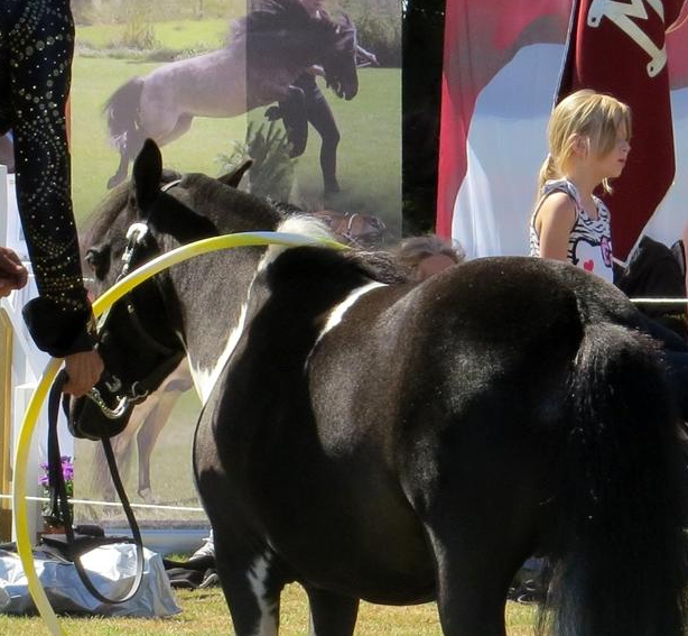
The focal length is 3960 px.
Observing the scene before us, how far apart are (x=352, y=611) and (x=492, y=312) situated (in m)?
1.75

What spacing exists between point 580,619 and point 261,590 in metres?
1.64

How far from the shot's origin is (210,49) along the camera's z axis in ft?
62.5

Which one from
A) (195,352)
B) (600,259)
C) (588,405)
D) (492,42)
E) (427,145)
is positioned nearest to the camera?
(588,405)

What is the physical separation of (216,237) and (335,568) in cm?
107

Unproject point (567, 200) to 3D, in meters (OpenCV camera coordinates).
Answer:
(0.78, -0.41, 13.84)

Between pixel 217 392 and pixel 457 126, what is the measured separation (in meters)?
15.7

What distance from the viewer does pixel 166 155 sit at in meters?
19.2

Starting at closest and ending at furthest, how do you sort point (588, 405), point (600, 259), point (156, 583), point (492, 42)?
point (588, 405), point (600, 259), point (156, 583), point (492, 42)

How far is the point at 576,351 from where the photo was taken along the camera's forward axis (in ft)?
27.5

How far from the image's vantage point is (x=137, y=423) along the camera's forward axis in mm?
19265

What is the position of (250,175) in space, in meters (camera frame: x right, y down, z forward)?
(-0.45, -0.68, 18.95)

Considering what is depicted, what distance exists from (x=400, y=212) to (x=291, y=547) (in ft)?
33.7

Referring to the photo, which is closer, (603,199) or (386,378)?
(386,378)

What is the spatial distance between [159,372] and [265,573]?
5.38ft

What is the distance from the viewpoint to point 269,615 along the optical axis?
9696 millimetres

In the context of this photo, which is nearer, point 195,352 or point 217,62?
point 195,352

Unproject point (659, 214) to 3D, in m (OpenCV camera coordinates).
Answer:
(1.92, -0.63, 24.20)

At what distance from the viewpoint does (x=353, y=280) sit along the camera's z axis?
9716 mm

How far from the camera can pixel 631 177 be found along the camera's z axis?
64.0 ft

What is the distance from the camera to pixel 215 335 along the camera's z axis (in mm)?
10248

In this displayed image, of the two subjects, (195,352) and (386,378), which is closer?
(386,378)

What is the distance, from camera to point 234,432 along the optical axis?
9.51m
